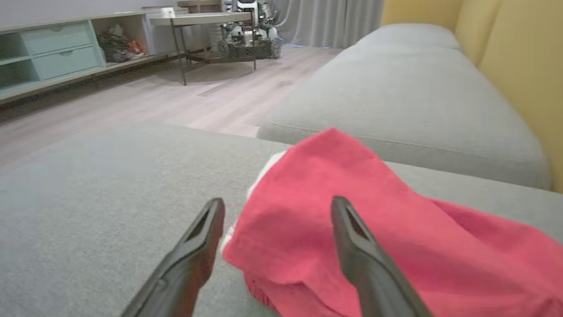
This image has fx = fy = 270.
Q1. Which of the garment at (413,247) and the low sideboard at (8,63) is the camera farther from?
A1. the low sideboard

Q2. What's the camera depth reading for the spot at pixel (257,34)? No need to be exact.
A2. about 9 ft

Q3. From this vantage point, how far off is the spot at pixel (7,57)? No need to be exact.
A3. about 5 ft

Q4. From the camera's point of view, is the spot at pixel (416,172) more than 1.8 ft away?
A4. no

Q5. between the spot at pixel (376,21) and the spot at pixel (410,17) which is further from camera
A5. the spot at pixel (376,21)

Q6. Distance from camera: which is greater, the spot at pixel (441,255) or the spot at pixel (8,238)?
A6. the spot at pixel (8,238)

Q7. How far off is the garment at (413,247) from the low sideboard at (8,63)? No need to be exact.
A7. about 7 ft

